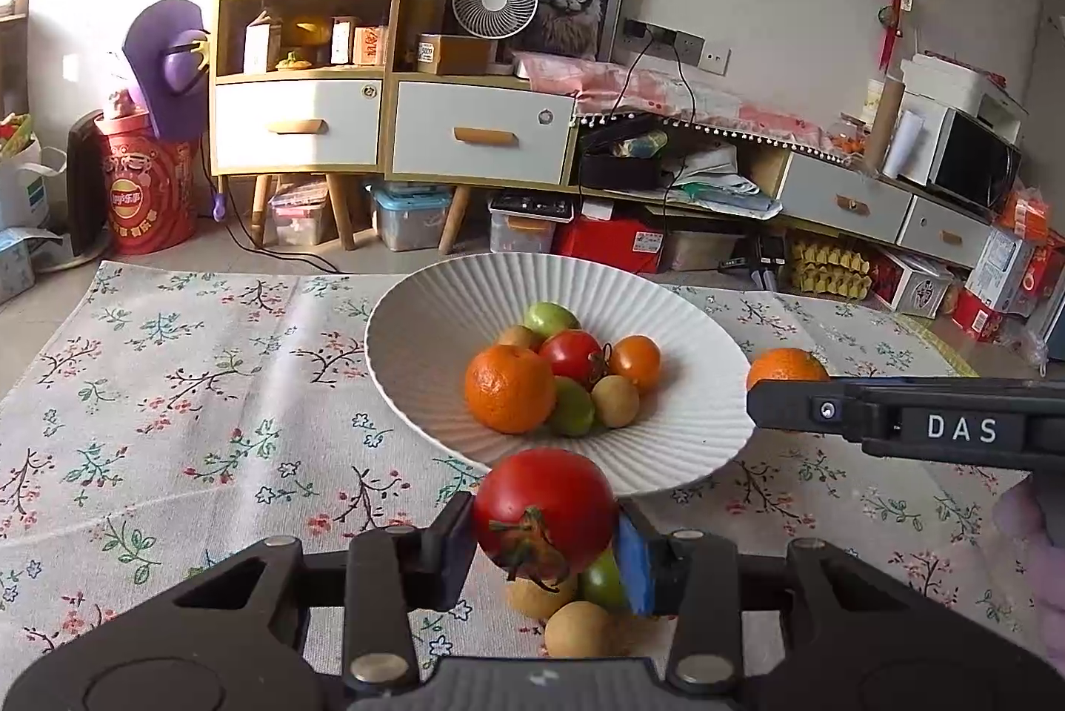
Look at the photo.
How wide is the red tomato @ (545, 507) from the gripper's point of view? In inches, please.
About 1.4 in
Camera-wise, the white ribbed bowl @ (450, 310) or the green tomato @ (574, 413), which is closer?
The green tomato
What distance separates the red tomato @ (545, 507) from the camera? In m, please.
About 0.131 m
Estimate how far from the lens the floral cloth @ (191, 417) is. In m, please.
About 0.248 m
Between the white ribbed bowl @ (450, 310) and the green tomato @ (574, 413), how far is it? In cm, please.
About 10.3 cm
